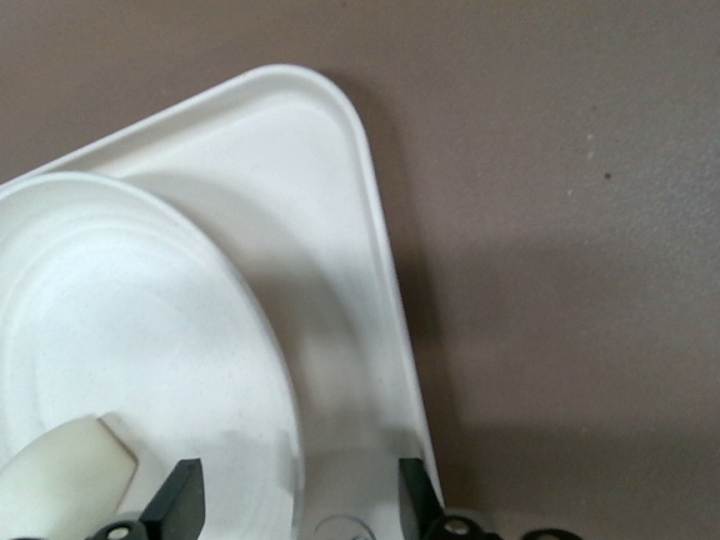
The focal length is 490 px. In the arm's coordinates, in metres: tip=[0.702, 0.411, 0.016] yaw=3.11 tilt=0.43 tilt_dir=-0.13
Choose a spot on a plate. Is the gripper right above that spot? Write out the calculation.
Plate: at (105, 325)
Going straight down, the gripper lands at: (307, 472)
Gap right in the picture ≈ -0.089 m
Gap up in the picture ≈ 0.048 m
Picture right, in the arm's axes = (cos(yaw), sin(yaw)) = (cos(3.11), sin(3.11)) = (-1.000, 0.032)
Picture up, in the arm's axes = (-sin(yaw), cos(yaw)) = (-0.032, -1.000)
Move = gap right * picture right + gap up * picture up = -0.089 * (-1.000, 0.032) + 0.048 * (-0.032, -1.000) = (0.087, -0.051) m
New position = tip + move = (0.702, 0.411) + (0.087, -0.051) = (0.789, 0.360) m
Length of the move = sqrt(0.087^2 + (-0.051)^2) = 0.101 m
Lined up (within 0.02 m)? 0.101 >= 0.02, so no
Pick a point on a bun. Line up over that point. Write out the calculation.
Bun: at (56, 481)
Going straight down, the gripper lands at: (307, 472)
Gap right in the picture ≈ -0.088 m
Gap up in the picture ≈ -0.006 m
Picture right, in the arm's axes = (cos(yaw), sin(yaw)) = (cos(3.11), sin(3.11)) = (-1.000, 0.032)
Picture up, in the arm's axes = (-sin(yaw), cos(yaw)) = (-0.032, -1.000)
Move = gap right * picture right + gap up * picture up = -0.088 * (-1.000, 0.032) + (-0.006) * (-0.032, -1.000) = (0.088, 0.003) m
New position = tip + move = (0.702, 0.411) + (0.088, 0.003) = (0.790, 0.414) m
Length of the move = sqrt(0.088^2 + 0.003^2) = 0.088 m
Lined up already (within 0.02 m)? 0.088 >= 0.02, so no
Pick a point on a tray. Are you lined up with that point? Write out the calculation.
Tray: at (305, 163)
Going straight down, the gripper lands at: (307, 472)
Gap right in the picture ≈ 0.000 m
Gap up in the picture ≈ 0.106 m
Picture right, in the arm's axes = (cos(yaw), sin(yaw)) = (cos(3.11), sin(3.11)) = (-1.000, 0.032)
Picture up, in the arm's axes = (-sin(yaw), cos(yaw)) = (-0.032, -1.000)
Move = gap right * picture right + gap up * picture up = 0.000 * (-1.000, 0.032) + 0.106 * (-0.032, -1.000) = (-0.003, -0.106) m
New position = tip + move = (0.702, 0.411) + (-0.003, -0.106) = (0.699, 0.305) m
Length of the move = sqrt((-0.003)^2 + (-0.106)^2) = 0.106 m
Lined up (within 0.02 m)? 0.106 >= 0.02, so no
